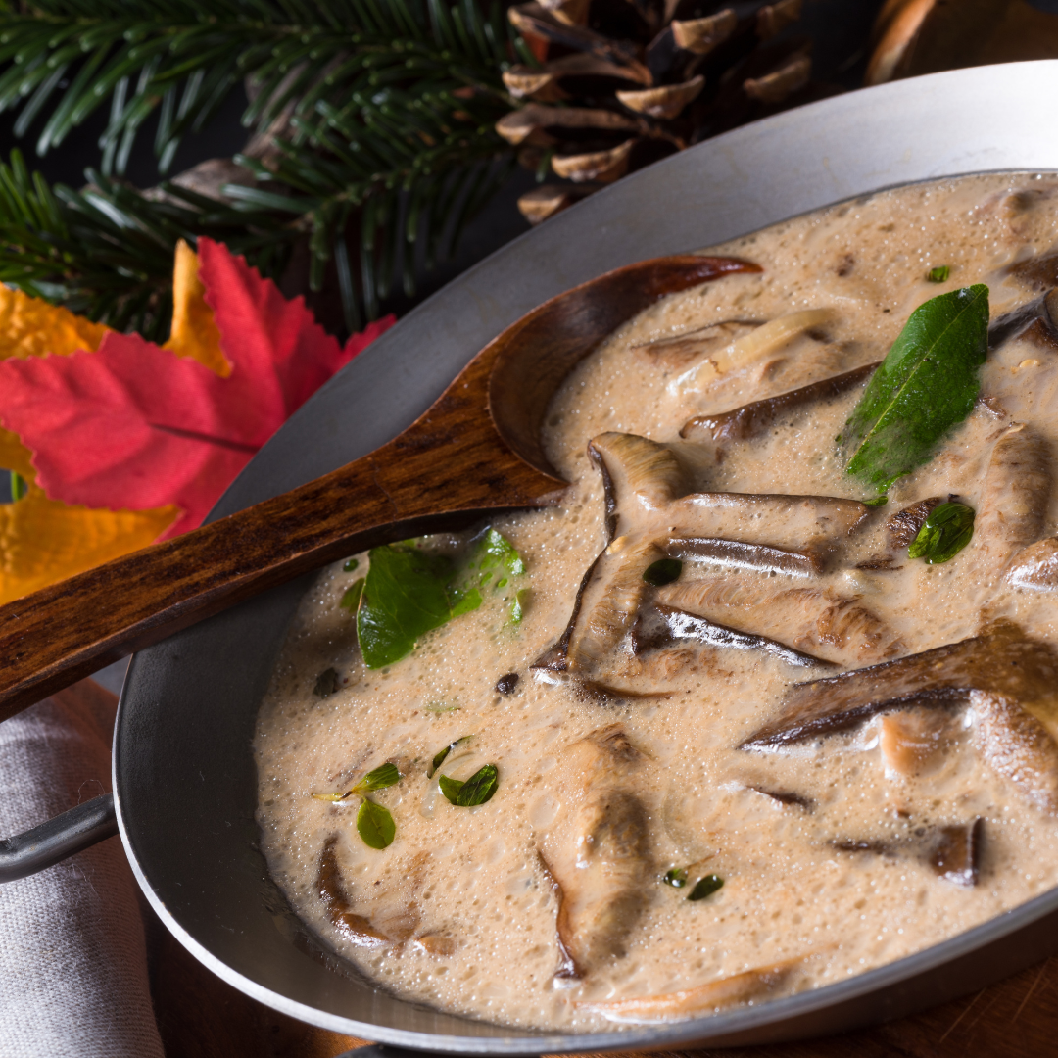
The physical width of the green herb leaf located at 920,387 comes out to 1.7 cm.
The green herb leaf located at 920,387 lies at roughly 28.6 cm from the camera.
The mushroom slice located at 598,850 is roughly 1.7 cm across.
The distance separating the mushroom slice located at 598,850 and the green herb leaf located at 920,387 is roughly 9.9 cm.
